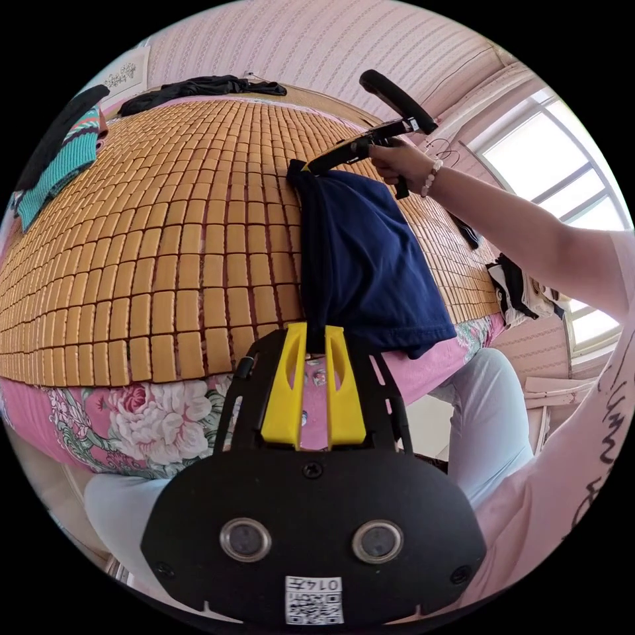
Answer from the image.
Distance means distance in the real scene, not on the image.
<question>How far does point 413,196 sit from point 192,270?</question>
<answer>The Euclidean distance from point 192,270 to point 413,196 measures 22.6 in.</answer>
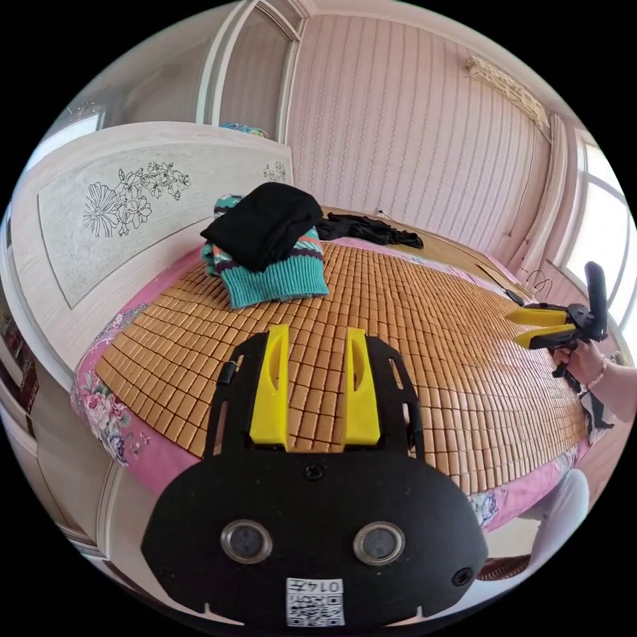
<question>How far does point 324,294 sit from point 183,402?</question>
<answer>The Euclidean distance from point 183,402 to point 324,294 measures 14.7 in.</answer>
